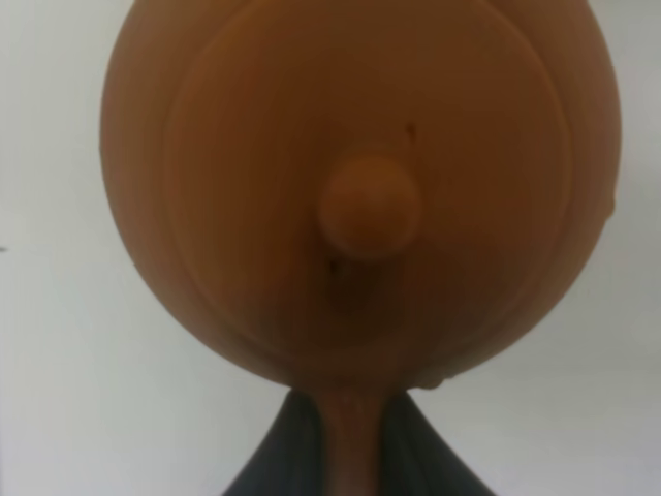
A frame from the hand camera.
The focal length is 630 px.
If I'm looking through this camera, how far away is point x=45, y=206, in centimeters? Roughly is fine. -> 25 cm
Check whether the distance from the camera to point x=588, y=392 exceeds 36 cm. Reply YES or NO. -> NO
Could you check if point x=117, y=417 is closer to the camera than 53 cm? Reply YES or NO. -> YES
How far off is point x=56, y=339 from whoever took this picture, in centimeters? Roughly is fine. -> 27 cm
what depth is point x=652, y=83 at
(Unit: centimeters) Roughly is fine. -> 15 cm
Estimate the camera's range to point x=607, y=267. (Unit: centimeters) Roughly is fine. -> 17 cm
